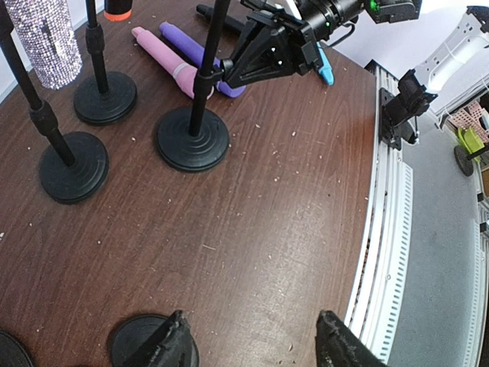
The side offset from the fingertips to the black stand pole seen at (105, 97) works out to 0.232 m to the left.
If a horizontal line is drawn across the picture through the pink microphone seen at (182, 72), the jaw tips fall below it.
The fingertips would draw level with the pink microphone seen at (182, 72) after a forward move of 0.363 m.
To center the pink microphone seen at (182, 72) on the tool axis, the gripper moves 0.118 m to the left and 0.107 m up.
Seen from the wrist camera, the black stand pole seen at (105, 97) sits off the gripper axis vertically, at 0.080 m up.
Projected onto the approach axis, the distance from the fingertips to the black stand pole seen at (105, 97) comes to 0.306 m.
